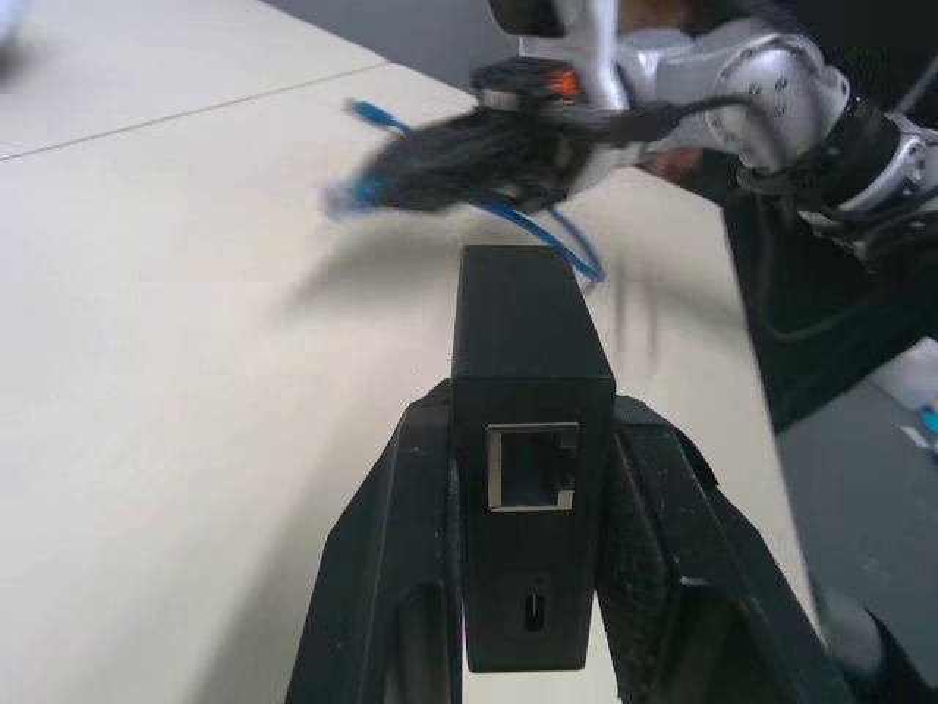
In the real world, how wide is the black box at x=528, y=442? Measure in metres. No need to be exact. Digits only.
0.02
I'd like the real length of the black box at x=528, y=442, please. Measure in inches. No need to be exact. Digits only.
3
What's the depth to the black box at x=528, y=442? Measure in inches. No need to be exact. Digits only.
3
